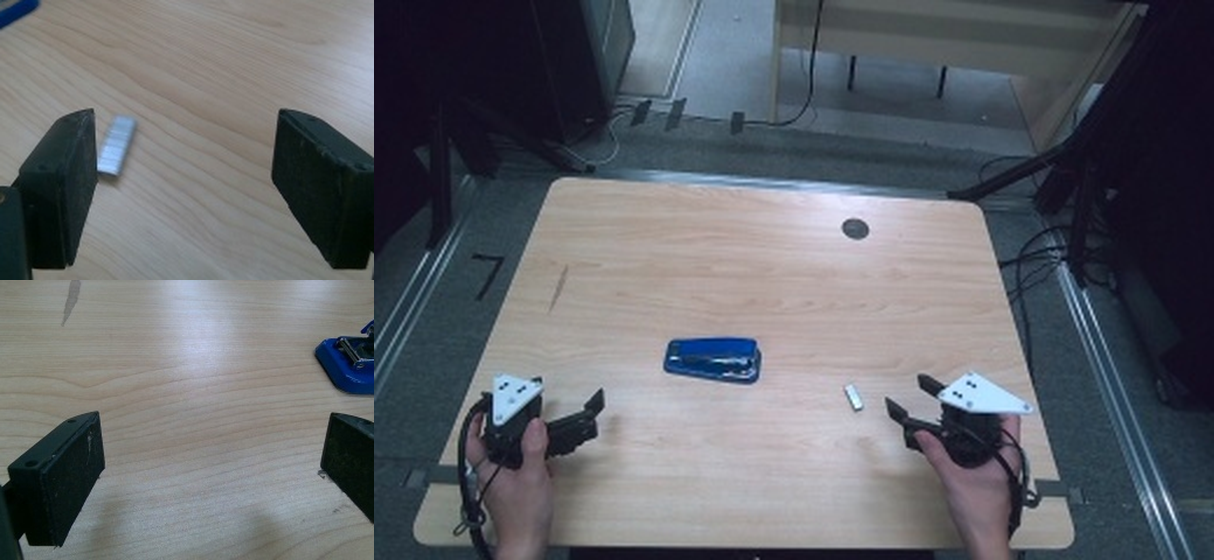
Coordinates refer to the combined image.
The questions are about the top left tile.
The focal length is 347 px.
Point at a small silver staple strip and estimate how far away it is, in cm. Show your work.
Pixel: (117, 145)
Endpoints: (103, 141), (127, 149)
Size in pixels = √((127 − 103)² + (149 − 141)²) = 25 px
Actual size ≈ 1.4 cm
Depth = focal length × actual size ÷ size in pixels = 347 × 1.4 ÷ 25 = 19.4 cm
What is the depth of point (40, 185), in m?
0.07
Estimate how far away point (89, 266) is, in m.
0.15
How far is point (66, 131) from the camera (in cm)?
8.5
